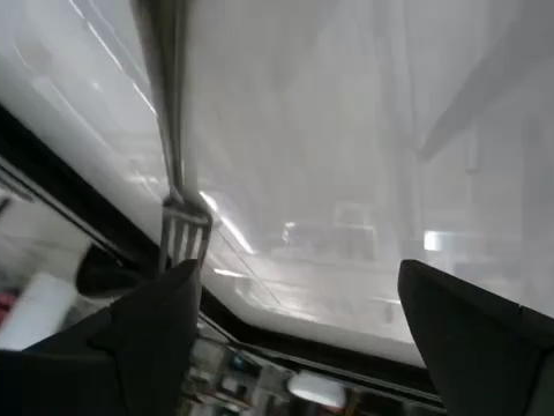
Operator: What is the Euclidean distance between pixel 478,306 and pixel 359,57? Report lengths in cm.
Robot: About 6.0 cm
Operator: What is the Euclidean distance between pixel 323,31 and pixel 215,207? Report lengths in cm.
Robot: About 11.4 cm
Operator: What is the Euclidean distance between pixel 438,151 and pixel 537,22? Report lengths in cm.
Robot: About 4.1 cm
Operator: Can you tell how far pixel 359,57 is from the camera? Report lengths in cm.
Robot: About 8.9 cm
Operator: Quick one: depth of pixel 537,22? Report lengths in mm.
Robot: About 71 mm
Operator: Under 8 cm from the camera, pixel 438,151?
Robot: No
